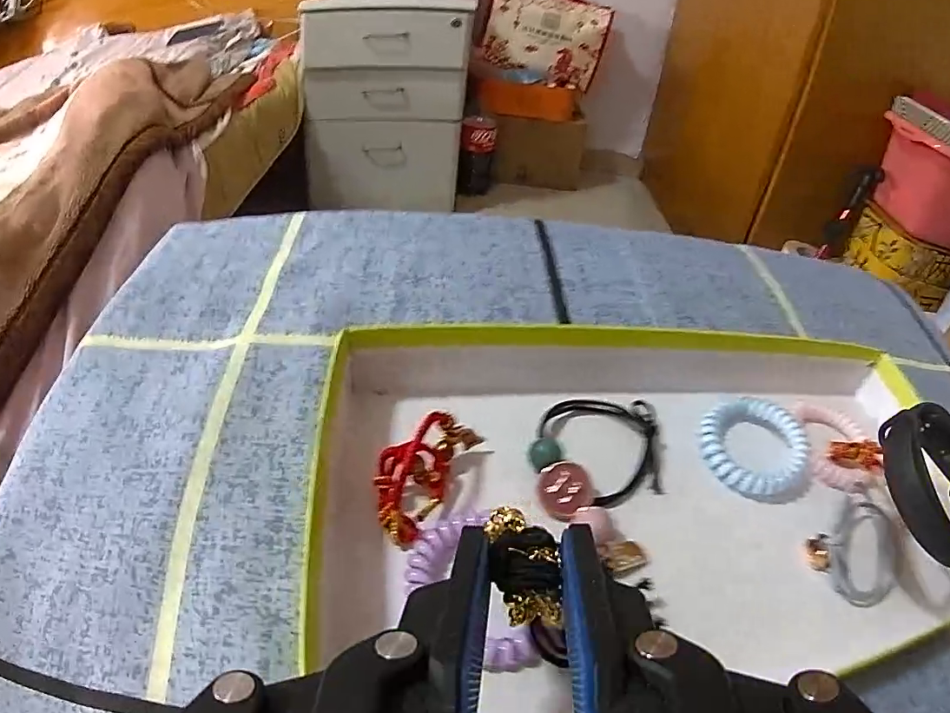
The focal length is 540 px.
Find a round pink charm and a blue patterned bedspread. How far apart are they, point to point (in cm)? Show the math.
Round pink charm: pixel (566, 490), depth ≈ 18.6 cm
Blue patterned bedspread: pixel (137, 560), depth ≈ 14.6 cm
Difference across the image ≈ 15.2 cm
Depth difference = 18.6 − 14.6 = 4.0 cm
Distance = √(difference across the image² + depth difference²) = √(15.2² + 4.0²) = 15.7 cm
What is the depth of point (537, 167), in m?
1.47
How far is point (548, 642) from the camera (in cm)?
14.6
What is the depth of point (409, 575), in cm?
16.2
